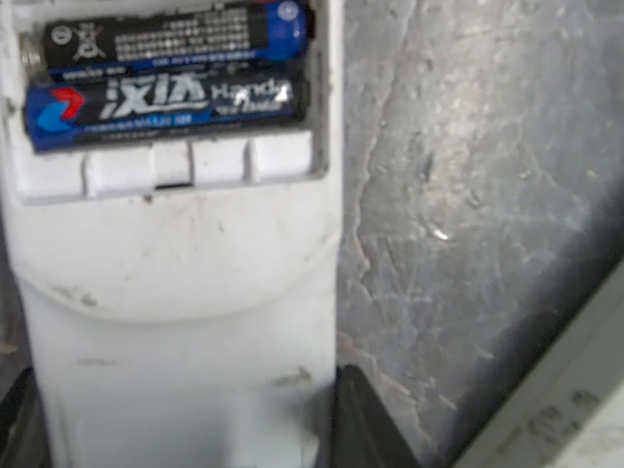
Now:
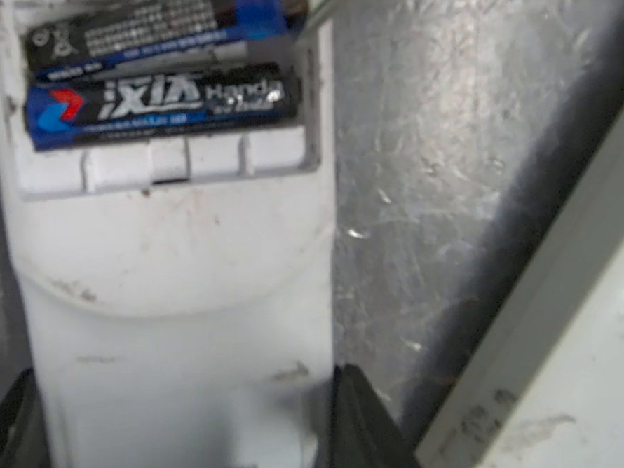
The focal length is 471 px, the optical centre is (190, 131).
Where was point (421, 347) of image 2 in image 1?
[492, 356]
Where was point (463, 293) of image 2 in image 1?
[542, 304]
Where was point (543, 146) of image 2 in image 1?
out of view
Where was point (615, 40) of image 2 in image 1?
out of view
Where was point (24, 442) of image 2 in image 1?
on the gripper
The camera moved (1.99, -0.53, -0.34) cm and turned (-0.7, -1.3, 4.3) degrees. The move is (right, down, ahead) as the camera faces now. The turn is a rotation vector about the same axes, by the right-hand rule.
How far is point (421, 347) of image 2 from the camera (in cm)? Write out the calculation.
Same point in image 1: (492, 356)
Lens distortion: small, but non-square pixels can throw off triangulation
Depth ≈ 10.4 cm
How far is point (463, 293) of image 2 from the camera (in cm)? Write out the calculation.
Same point in image 1: (542, 304)
Lens distortion: small, but non-square pixels can throw off triangulation
Depth ≈ 10.1 cm
